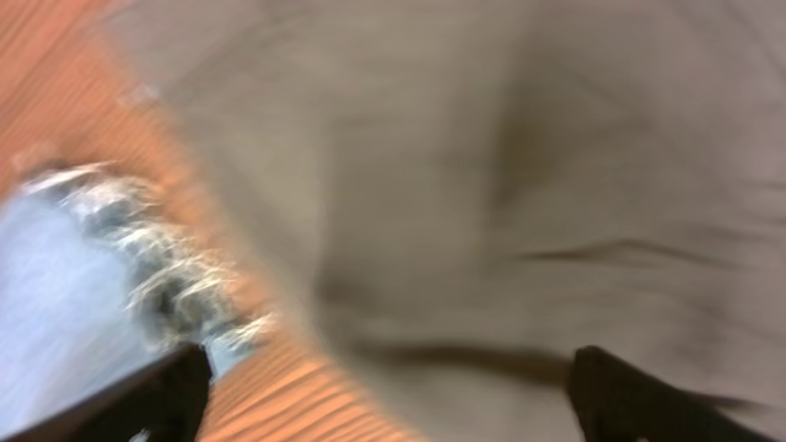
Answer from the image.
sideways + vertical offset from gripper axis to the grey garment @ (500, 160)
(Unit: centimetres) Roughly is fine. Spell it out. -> five centimetres right; two centimetres up
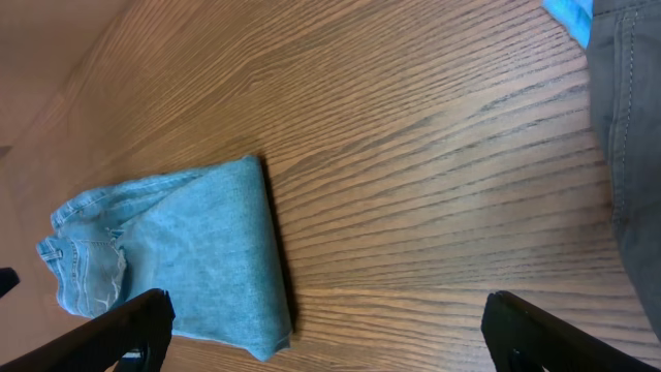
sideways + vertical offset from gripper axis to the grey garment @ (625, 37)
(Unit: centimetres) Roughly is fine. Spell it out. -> thirteen centimetres right; seven centimetres up
